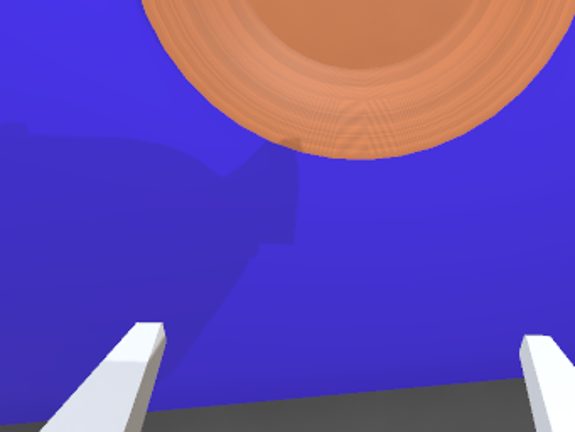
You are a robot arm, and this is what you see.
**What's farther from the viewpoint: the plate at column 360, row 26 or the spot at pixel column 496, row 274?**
The spot at pixel column 496, row 274

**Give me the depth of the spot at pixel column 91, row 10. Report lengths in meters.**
0.37 meters

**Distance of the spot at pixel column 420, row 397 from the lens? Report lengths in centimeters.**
54 centimeters

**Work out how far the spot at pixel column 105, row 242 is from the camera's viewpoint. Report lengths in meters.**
0.48 meters

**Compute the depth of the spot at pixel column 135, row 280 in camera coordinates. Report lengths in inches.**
20 inches

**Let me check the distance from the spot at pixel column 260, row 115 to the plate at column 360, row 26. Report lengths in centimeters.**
8 centimeters

